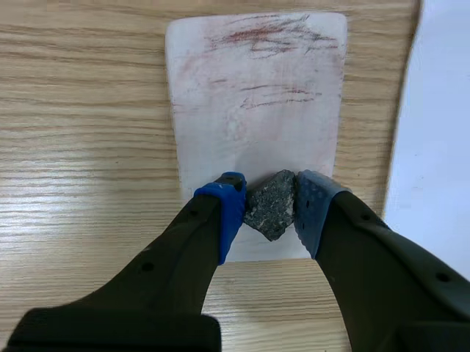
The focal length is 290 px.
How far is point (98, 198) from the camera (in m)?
0.130
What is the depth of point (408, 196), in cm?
13.5
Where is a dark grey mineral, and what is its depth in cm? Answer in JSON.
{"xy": [269, 201], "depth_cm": 12.8}
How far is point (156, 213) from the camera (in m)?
0.134
